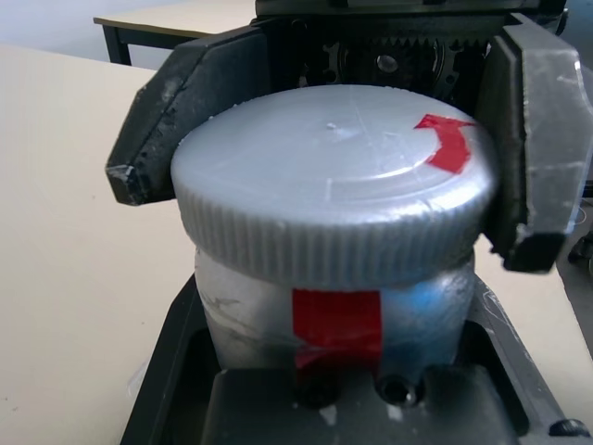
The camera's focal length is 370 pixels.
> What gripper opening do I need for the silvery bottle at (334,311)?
0.053 m.
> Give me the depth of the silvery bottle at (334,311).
0.063 m.
